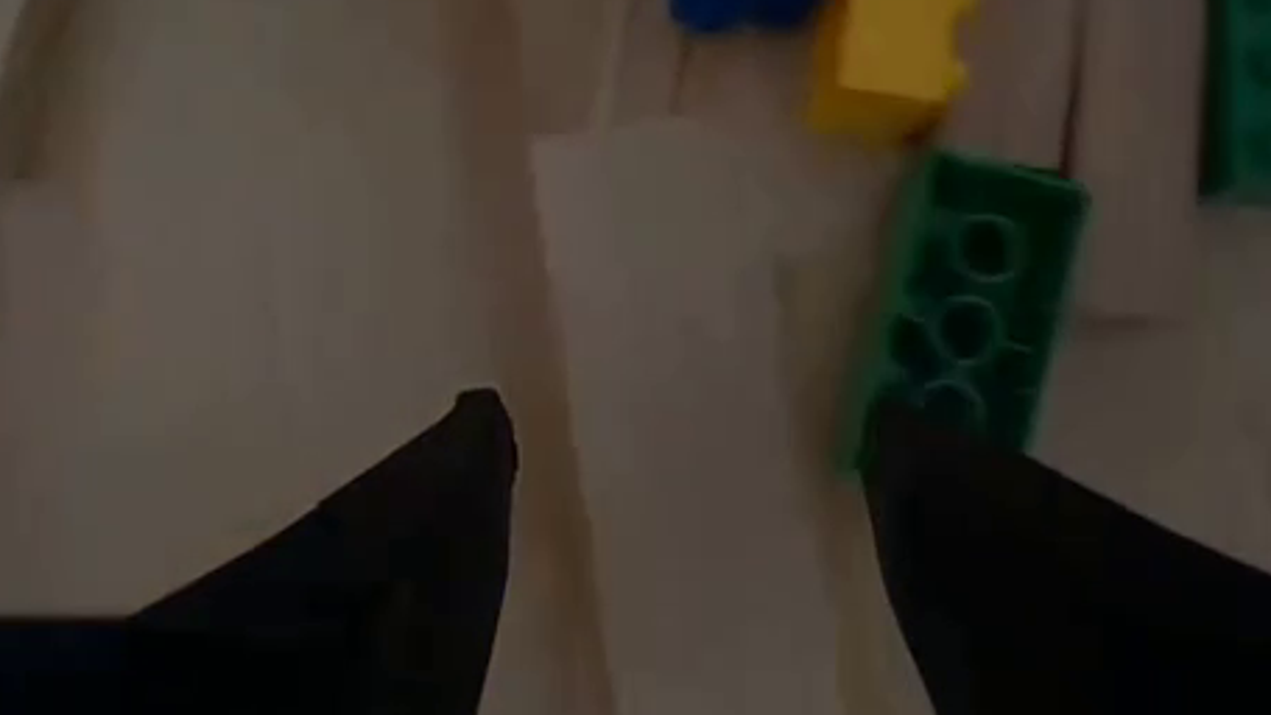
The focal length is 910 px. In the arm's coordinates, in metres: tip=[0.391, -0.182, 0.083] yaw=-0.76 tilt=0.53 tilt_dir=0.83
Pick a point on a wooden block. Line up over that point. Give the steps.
Wooden block: at (669, 417)
Spot straight below the gripper: (673, 450)
Offset right in the picture ≈ -0.001 m
Offset up in the picture ≈ 0.007 m
Picture right, in the arm's axes = (cos(yaw), sin(yaw)) = (cos(-0.76), sin(-0.76)) = (0.725, -0.689)
Picture up, in the arm's axes = (-sin(yaw), cos(yaw)) = (0.689, 0.725)
Move = offset right × picture right + offset up × picture up = -0.001 × (0.725, -0.689) + 0.007 × (0.689, 0.725) = (0.004, 0.006) m
Goal = tip + move = (0.391, -0.182) + (0.004, 0.006) = (0.395, -0.176) m
Length of the move = √(0.004² + 0.006²) = 0.007 m
Lined up before moving (within 0.02 m)? 0.007 < 0.02, so yes
